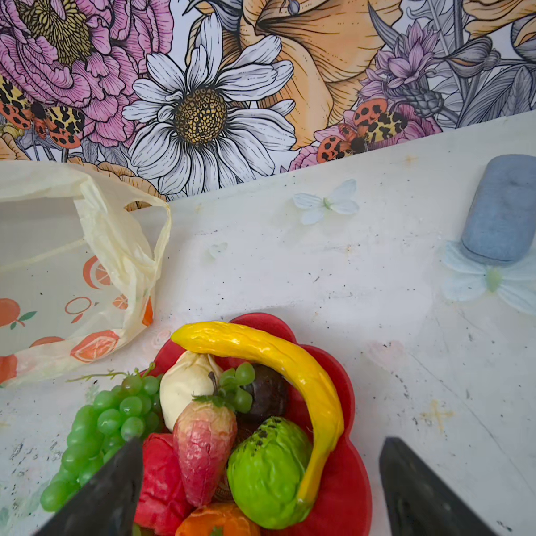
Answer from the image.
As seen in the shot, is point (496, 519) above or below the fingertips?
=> Point (496, 519) appears below the fingertips in the shot.
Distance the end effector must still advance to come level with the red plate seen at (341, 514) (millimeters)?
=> That'd be 62 millimeters.
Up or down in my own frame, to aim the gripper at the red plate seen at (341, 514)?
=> To aim directly at the red plate seen at (341, 514), the end effector must shift, in its own frame, down.
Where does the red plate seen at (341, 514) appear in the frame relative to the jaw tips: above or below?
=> In the frame, the red plate seen at (341, 514) is below the jaw tips.
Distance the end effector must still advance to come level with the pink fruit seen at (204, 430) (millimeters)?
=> That'd be 93 millimeters.
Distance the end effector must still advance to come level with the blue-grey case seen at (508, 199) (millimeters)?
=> That'd be 265 millimeters.
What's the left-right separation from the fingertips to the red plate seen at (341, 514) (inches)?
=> 2.3 inches to the right, approximately.
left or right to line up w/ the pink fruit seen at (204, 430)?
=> Hmm, left.
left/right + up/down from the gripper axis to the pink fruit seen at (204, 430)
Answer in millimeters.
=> You'd move 41 millimeters to the left and 104 millimeters down.
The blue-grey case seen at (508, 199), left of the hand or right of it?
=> Going by the photo, right.
